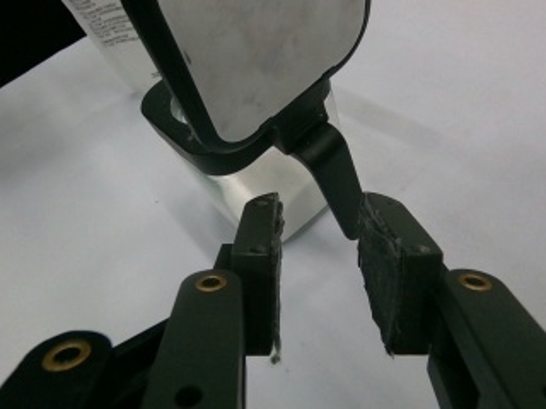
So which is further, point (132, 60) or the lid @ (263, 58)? point (132, 60)
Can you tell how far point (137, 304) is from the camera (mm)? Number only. 212
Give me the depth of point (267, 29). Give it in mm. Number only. 95
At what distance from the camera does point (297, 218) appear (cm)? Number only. 20.0
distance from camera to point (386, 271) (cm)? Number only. 8.0
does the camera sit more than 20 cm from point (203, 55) no
